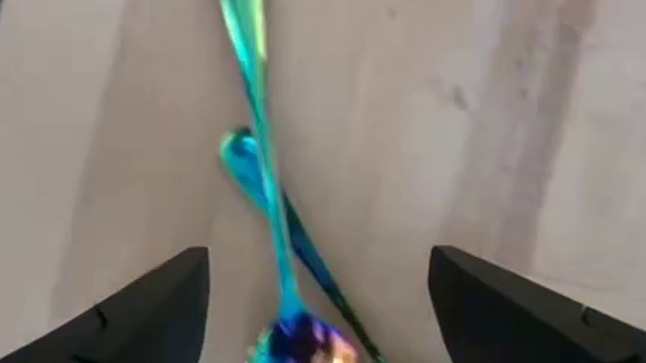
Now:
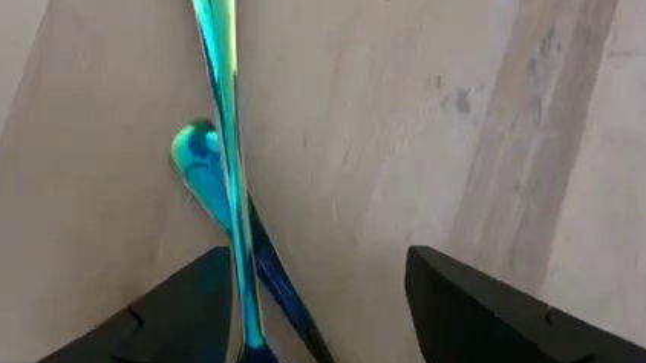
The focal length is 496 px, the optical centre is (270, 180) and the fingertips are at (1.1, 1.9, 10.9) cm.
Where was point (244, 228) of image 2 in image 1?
[278, 211]
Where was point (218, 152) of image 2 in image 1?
[254, 153]
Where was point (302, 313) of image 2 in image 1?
[329, 277]
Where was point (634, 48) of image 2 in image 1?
[610, 40]
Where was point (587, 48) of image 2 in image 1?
[568, 44]
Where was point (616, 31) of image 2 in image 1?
[593, 27]
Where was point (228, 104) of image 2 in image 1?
[262, 115]
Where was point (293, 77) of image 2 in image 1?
[315, 85]
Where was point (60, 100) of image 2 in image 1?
[131, 113]
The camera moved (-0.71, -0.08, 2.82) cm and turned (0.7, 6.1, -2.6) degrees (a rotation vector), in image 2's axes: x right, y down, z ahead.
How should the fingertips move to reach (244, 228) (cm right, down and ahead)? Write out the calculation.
Match in image 1: (278, 211)
Lens distortion: small
With the camera's turn undone = (278, 211) rotated by (-0.7, -6.1, 2.6) degrees = (224, 216)
Disparity in x = 224 − 244 = -20 px
Pixels from centre = 224 − 270 = -46 px
Depth = (focal length × move right − pixels from centre × move ahead) / disparity = (496 × (-0.71) − (-46) × 2.82) / (-20) = (-352.16 − (-129.72)) / (-20) = -222.44 / (-20) = 11.1 cm
Right of the camera = (x − centre x) × depth / focal length = (244 − 270) × 11.1 / 496 = -0.6 cm
Down from the camera = (y − centre y) × depth / focal length = (228 − 180) × 11.1 / 496 = 1.1 cm
From the fingertips = (right, down, depth) − fingertips = (-0.6, 1.1, 11.1) − (1.1, 1.9, 10.9) = (-1.7, -0.8, 0.2) cm
Between the fingers? yes
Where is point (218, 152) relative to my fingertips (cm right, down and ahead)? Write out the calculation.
Match in image 1: (254, 153)
Lens distortion: small, but the point shifts too little to triangulate reliably
Depth ≈ 12.0 cm
Right of the camera = (x − centre x) × depth / focal length = (218 − 270) × 12.0 / 496 = -1.3 cm
Down from the camera = (y − centre y) × depth / focal length = (152 − 180) × 12.0 / 496 = -0.7 cm
From the fingertips = (right, down, depth) − fingertips = (-1.3, -0.7, 12.0) − (1.1, 1.9, 10.9) = (-2.4, -2.6, 1.1) cm
Between the fingers? no
